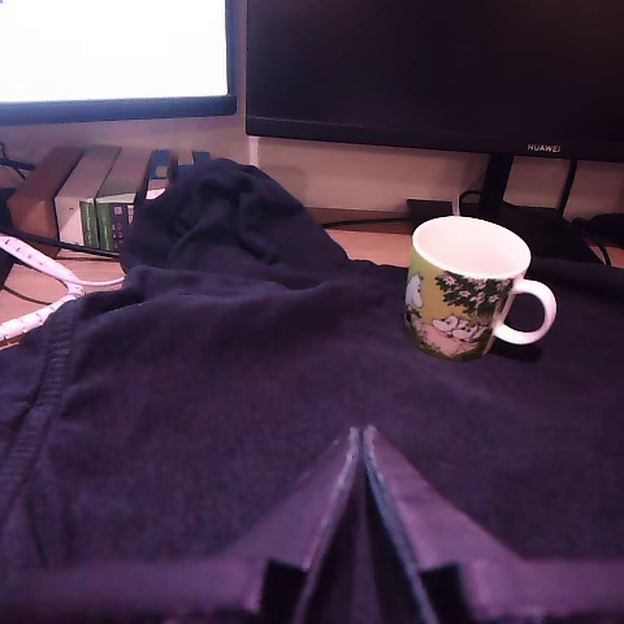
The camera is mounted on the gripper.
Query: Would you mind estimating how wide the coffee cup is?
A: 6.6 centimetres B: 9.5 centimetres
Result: B
